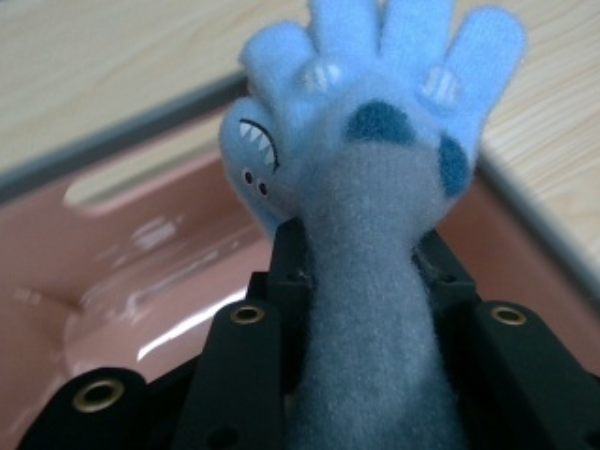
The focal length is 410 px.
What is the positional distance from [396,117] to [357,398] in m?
0.066

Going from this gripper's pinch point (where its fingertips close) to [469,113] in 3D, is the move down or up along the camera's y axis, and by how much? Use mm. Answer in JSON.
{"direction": "up", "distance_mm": 37}

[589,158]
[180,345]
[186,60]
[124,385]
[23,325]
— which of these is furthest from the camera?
[186,60]

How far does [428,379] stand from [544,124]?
0.813 ft

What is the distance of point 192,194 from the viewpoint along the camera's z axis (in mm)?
200

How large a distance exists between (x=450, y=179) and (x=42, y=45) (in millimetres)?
304

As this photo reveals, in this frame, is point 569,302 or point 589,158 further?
point 589,158

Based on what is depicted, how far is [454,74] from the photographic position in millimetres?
105

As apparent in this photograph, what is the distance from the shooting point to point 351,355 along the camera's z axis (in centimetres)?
6.7

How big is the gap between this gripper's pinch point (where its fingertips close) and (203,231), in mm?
129

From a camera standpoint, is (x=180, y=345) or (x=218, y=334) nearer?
(x=218, y=334)

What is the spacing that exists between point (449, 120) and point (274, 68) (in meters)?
0.053

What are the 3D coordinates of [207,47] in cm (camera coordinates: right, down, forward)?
(-6.3, -12.2, 28.1)

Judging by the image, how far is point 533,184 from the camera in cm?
23.5

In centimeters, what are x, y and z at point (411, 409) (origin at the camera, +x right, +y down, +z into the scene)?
(1.7, 2.8, 6.1)

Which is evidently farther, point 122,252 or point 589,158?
point 589,158

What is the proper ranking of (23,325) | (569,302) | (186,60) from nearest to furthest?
1. (569,302)
2. (23,325)
3. (186,60)

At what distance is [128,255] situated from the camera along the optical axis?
207 millimetres

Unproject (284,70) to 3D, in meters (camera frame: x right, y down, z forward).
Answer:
(-0.005, -0.045, 0.119)

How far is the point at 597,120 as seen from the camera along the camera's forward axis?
0.828ft

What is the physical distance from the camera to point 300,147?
0.105m

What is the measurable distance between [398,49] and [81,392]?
10.9 cm

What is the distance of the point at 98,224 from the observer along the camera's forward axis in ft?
0.589

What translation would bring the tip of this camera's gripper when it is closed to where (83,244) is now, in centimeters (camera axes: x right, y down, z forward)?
(-11.0, 0.1, 7.0)

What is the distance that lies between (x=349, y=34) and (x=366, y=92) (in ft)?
0.086

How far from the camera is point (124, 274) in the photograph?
8.41 inches

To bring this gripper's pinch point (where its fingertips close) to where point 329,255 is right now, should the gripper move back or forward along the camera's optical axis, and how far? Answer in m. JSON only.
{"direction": "back", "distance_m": 0.030}
